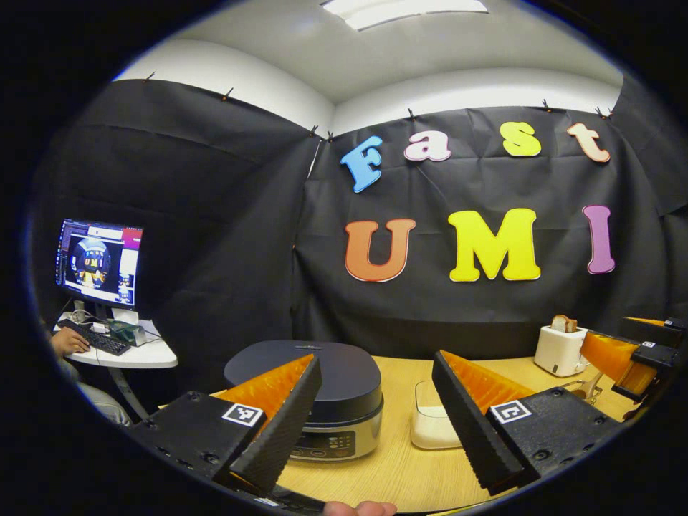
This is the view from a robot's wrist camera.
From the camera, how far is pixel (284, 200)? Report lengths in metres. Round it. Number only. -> 1.08
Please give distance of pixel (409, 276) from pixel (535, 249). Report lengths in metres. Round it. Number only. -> 0.47
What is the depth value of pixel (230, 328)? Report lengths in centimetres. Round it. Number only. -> 86
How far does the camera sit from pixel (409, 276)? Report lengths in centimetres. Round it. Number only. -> 80
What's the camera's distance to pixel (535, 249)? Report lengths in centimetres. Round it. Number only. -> 54
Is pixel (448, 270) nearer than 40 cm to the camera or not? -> No.
